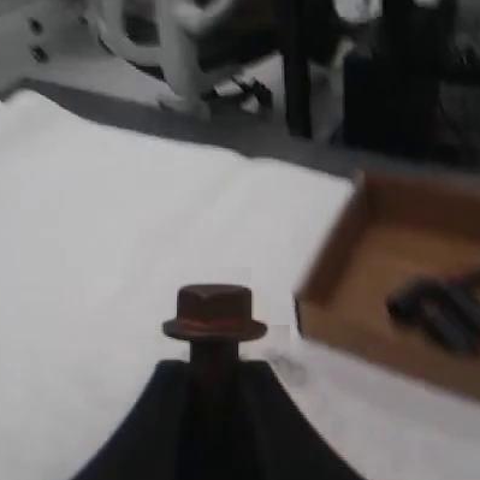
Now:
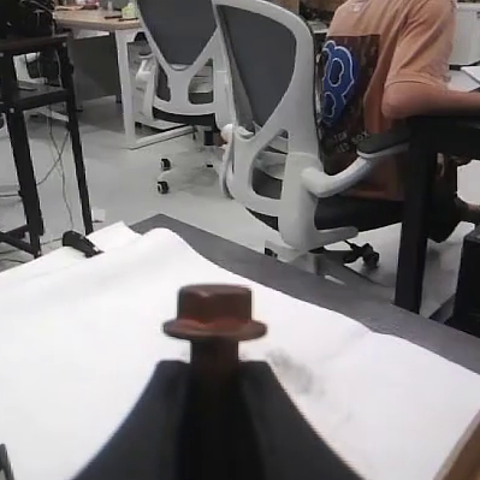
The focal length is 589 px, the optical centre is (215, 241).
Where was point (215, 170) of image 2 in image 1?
[88, 24]
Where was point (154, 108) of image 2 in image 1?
out of view
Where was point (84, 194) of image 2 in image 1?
out of view
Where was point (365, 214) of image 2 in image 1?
[247, 49]
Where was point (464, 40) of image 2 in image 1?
out of view
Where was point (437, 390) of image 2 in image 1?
[309, 204]
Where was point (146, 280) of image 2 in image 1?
[19, 153]
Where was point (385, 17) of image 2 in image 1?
out of view
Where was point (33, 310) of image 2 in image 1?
out of view
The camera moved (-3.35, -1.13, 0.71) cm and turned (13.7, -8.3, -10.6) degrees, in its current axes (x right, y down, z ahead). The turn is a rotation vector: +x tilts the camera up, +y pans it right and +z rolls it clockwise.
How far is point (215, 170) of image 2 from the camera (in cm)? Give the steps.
In image 1: (88, 24)
Lens distortion: small
With the camera's turn undone = (88, 24) rotated by (-13.7, 8.3, 10.6) degrees = (206, 165)
Disparity in x = 206 - 215 = -9 px, too small to triangulate
Depth ≈ 325.2 cm
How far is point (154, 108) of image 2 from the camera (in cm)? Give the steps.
In image 1: out of view, so can't triangulate
Depth ≈ 285.7 cm
